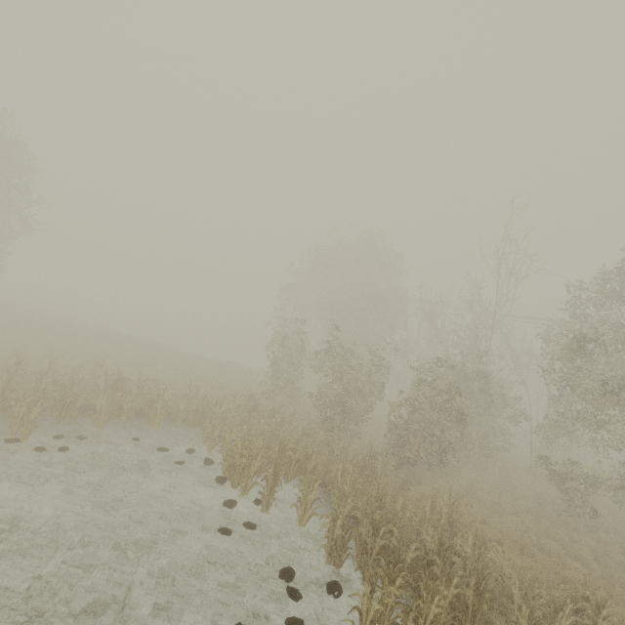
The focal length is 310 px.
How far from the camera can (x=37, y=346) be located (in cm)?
1961

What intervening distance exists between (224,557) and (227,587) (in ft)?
2.84

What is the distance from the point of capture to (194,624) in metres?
6.35

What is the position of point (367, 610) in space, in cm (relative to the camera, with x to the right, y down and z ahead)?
(114, 616, 646)

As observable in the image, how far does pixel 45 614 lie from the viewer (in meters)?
5.81

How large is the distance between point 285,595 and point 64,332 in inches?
1024

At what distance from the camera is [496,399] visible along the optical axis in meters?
19.4

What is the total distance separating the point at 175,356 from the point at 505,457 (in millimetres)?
26187

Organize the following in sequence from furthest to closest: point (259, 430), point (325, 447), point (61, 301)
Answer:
point (61, 301) → point (325, 447) → point (259, 430)

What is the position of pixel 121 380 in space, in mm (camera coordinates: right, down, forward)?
(-8515, 3027, 13938)

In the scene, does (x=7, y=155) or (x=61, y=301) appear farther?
(x=61, y=301)

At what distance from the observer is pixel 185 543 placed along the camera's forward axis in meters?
8.23

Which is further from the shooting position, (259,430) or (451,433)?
(451,433)

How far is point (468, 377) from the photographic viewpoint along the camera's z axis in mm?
18625

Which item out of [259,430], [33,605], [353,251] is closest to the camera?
[33,605]

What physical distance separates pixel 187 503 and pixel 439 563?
7290mm

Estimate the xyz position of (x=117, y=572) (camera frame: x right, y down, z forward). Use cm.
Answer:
(-435, 581, 698)

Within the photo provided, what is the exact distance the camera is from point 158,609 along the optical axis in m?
6.44

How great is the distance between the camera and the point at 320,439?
46.3ft

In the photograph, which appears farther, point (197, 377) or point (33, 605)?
point (197, 377)

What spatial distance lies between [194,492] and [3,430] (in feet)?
23.0

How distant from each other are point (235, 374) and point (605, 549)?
22.7 metres
